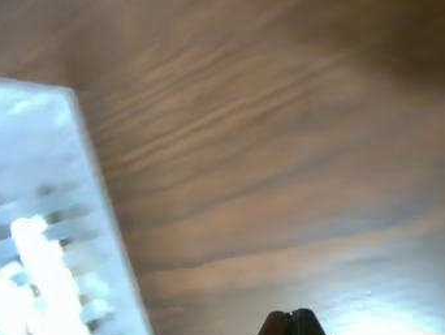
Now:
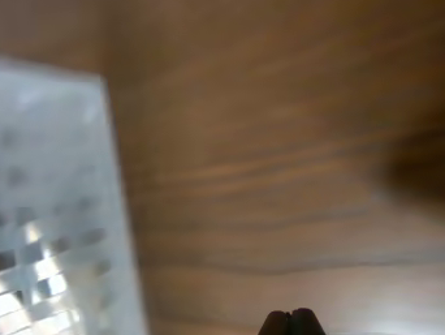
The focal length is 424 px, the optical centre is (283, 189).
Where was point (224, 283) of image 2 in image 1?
[185, 224]
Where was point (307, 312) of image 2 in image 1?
on the gripper
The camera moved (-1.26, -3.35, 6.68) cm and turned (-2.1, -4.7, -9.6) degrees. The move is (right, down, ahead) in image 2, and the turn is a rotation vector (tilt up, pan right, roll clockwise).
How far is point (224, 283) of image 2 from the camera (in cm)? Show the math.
In image 1: (185, 224)
Lens distortion: small
With the camera's turn undone = (185, 224) rotated by (2.1, 4.7, 9.6) degrees = (218, 194)
Parallax in y = 194 - 283 = -89 px
Pixels from centre = 194 - 189 = 5 px
Depth = (focal length * move down - pixels from centre * move ahead) / parallax = (424 * (-3.35) - 5 * 6.68) / (-89) = (-1420.4 - 33.4) / (-89) = -1453.8 / (-89) = 16.3 cm
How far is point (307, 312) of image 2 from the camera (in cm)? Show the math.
In image 1: it moves with the camera, so can't triangulate
Estimated depth: about 9.0 cm
